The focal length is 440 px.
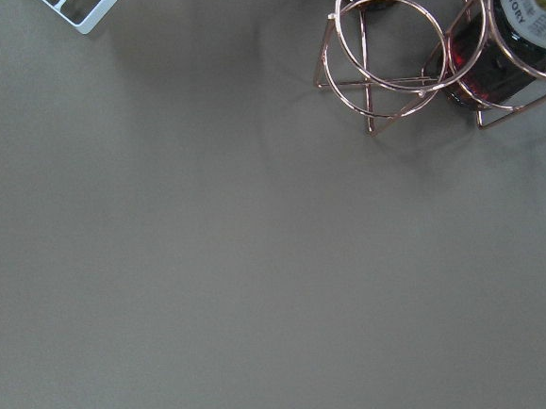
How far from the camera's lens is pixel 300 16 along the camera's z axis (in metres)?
0.365

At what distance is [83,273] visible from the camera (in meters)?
0.350

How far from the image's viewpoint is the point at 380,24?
1.194ft

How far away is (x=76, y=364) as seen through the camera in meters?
0.345

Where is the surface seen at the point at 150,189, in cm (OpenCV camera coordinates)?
(-9.8, -1.2, 35.5)

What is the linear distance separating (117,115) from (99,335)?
177mm

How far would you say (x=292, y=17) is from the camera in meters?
0.365

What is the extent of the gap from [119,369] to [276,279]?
0.142 m

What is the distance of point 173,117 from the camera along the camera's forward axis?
0.359 meters

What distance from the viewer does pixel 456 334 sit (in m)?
0.346

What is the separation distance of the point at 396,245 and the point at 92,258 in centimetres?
24.3

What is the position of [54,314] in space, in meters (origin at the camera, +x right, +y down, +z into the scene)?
(-0.173, 0.087, 0.348)

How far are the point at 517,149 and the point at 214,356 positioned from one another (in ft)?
0.975

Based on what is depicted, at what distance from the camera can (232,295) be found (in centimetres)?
34.9

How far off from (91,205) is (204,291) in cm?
11.3

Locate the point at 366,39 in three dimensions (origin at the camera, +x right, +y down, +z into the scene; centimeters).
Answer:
(7.7, -13.7, 36.3)

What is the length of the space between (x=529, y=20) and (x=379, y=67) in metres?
0.141

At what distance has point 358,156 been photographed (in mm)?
357
